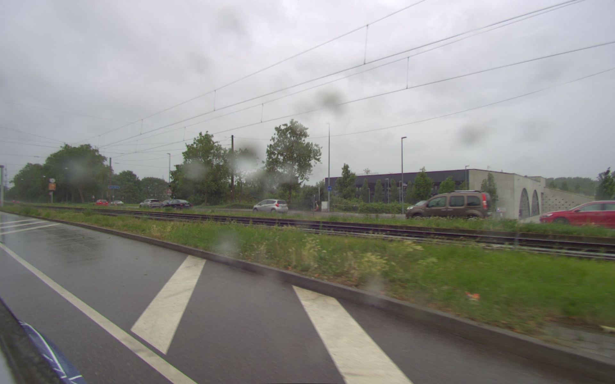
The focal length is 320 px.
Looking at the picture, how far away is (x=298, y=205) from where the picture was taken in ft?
133

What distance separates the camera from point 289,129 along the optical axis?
41.9 meters

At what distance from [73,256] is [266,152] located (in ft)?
109

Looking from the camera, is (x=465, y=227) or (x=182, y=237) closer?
(x=182, y=237)

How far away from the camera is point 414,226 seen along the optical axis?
44.5ft

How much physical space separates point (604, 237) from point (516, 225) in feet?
7.70

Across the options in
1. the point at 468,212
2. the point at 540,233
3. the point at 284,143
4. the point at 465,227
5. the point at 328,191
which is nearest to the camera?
the point at 540,233

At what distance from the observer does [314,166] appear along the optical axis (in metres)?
41.1

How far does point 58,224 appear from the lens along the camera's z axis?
60.8 ft

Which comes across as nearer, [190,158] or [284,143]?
[284,143]

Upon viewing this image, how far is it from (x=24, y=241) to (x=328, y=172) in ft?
96.6

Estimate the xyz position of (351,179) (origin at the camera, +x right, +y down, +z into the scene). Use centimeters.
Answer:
(723, -173, 4767)

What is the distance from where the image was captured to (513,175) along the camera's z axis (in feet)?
261

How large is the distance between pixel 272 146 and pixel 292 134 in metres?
4.04

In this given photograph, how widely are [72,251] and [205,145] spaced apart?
4982 cm

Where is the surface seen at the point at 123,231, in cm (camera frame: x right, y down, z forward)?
(-690, 151, 1230)

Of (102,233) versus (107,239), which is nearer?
(107,239)

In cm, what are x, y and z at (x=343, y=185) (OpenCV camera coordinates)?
(637, -88, 4936)

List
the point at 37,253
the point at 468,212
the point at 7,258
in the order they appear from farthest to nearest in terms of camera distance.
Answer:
1. the point at 468,212
2. the point at 37,253
3. the point at 7,258

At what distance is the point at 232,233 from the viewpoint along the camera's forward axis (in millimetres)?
9055

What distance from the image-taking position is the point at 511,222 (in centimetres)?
1191

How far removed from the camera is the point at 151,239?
9976 millimetres

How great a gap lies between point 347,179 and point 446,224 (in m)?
34.9
